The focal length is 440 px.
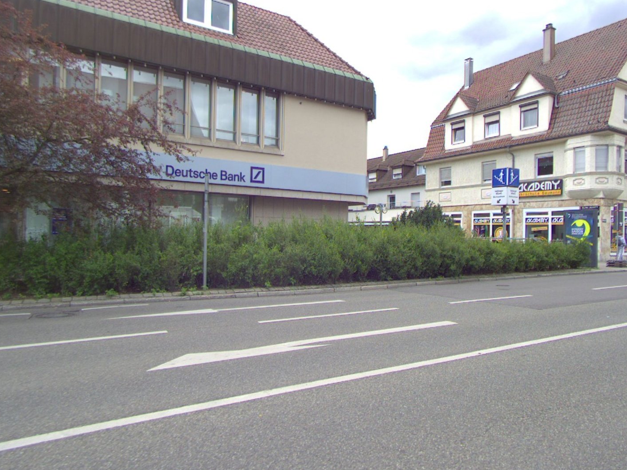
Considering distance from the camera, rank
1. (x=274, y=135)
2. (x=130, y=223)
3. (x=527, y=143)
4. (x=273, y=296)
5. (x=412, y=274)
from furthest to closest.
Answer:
(x=527, y=143) > (x=274, y=135) > (x=412, y=274) > (x=130, y=223) > (x=273, y=296)

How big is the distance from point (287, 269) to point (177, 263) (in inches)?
123

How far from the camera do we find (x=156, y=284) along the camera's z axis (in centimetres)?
1001

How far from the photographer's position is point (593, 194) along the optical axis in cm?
2573

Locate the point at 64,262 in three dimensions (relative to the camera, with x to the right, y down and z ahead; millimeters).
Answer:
(-5496, 582, 9374)

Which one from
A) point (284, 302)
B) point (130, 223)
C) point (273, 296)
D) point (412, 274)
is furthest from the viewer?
point (412, 274)

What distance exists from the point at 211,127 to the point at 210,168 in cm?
151

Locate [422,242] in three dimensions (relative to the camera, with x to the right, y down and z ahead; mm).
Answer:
(3448, 209, 14004)

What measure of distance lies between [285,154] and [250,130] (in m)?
1.72

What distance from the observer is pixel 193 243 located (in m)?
11.4

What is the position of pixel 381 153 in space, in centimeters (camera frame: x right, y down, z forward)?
(781, -919, 5101)

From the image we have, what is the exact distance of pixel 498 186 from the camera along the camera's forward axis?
1827cm

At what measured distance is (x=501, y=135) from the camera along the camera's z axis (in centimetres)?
3055

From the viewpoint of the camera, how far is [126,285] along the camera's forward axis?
34.0 ft

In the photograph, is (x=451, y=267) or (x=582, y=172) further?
(x=582, y=172)

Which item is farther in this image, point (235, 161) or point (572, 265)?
point (572, 265)

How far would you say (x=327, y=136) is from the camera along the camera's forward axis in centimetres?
1909

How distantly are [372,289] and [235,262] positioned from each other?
140 inches

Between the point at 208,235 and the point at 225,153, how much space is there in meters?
5.93

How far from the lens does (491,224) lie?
36613mm

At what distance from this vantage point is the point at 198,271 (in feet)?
38.7

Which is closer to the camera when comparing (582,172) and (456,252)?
(456,252)

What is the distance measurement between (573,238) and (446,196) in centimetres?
1566
